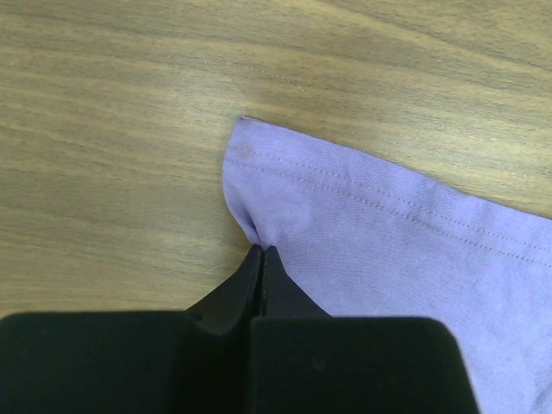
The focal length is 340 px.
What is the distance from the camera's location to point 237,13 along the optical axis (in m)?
0.125

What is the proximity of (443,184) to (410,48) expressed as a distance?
2.21 inches

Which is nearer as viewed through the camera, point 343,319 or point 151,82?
point 343,319

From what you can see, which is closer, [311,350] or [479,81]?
[311,350]

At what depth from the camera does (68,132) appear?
0.138 meters

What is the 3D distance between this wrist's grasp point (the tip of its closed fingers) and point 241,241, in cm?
1.2

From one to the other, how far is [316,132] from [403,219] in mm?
53

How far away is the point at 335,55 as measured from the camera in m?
0.129

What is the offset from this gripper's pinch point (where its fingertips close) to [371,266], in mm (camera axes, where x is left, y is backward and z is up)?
(-49, -4, -6)

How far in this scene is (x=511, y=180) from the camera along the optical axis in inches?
5.58

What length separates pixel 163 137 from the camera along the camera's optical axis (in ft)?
0.455

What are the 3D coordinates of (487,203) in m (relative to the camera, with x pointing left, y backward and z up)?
(-0.090, -0.144, 0.003)

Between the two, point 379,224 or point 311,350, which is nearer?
point 311,350

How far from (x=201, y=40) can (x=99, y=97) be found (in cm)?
4.7

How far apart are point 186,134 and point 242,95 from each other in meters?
0.028

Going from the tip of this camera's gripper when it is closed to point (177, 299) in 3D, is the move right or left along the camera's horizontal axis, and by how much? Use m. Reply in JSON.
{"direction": "left", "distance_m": 0.042}

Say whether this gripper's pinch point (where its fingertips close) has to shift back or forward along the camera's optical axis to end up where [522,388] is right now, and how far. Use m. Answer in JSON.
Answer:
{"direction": "forward", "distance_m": 0.021}

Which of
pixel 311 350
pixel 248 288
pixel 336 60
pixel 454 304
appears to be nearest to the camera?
pixel 311 350

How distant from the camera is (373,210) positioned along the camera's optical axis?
0.475ft

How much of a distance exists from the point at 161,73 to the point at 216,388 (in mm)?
119

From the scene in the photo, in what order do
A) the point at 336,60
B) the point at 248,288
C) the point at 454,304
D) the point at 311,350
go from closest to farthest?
the point at 311,350 → the point at 248,288 → the point at 336,60 → the point at 454,304

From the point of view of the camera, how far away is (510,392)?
17.1cm

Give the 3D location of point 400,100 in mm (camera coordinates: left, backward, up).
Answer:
(-49, -133, 44)

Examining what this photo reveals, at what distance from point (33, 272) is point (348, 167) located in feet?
0.502

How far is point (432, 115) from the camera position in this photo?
13.5cm

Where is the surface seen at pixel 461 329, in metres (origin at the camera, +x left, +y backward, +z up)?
(-0.088, -0.161, -0.057)

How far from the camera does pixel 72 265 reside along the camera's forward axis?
15.6 cm
